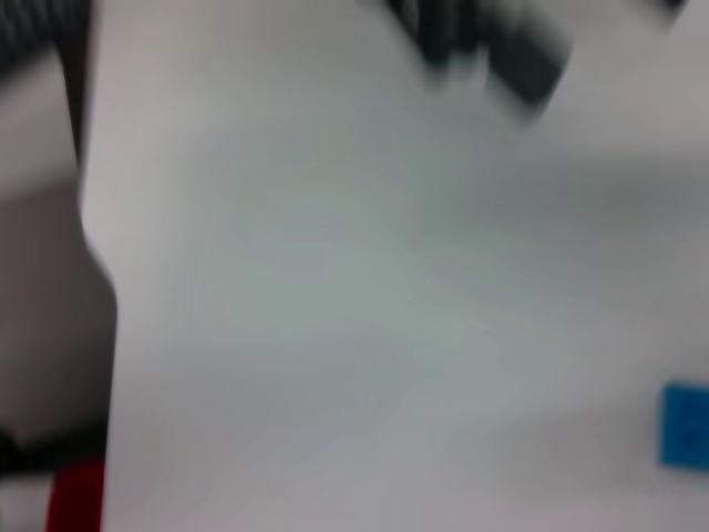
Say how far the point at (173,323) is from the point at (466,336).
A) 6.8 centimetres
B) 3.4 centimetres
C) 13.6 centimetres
C

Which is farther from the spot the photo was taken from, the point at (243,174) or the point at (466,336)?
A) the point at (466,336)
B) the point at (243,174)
B

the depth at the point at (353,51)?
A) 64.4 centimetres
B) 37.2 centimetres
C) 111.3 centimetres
B

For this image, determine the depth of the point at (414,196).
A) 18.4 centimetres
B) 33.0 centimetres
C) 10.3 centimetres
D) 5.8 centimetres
B

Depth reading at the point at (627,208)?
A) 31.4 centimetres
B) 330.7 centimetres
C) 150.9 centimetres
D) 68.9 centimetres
A

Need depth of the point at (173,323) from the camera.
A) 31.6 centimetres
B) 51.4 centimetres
A

